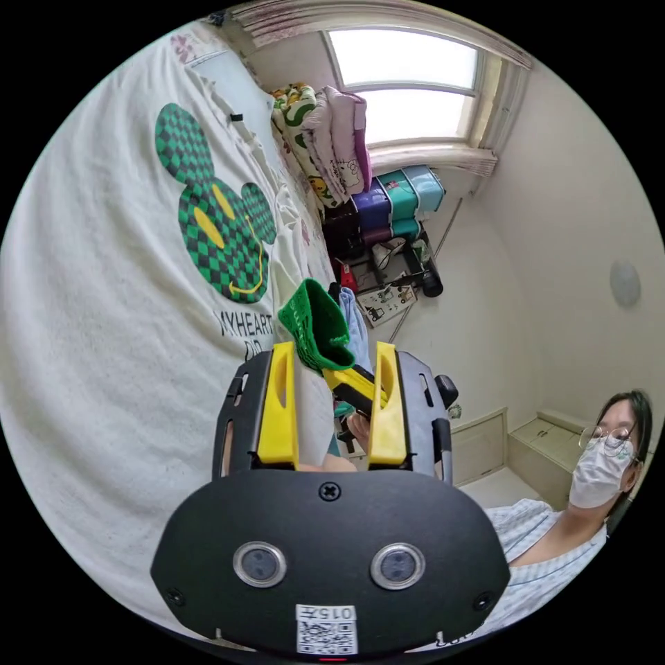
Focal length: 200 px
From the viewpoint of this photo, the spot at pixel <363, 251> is 2.48 meters away.
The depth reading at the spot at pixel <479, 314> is 2.37 meters.
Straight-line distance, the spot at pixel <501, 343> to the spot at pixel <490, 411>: 1.03 meters.
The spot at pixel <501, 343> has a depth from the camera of 2.28 meters.
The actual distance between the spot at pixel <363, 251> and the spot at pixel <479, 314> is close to 1.91 meters.
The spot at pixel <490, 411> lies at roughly 2.27 meters from the camera.
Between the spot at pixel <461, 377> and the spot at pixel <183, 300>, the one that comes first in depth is the spot at pixel <183, 300>.
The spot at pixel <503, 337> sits 2.27 meters from the camera.
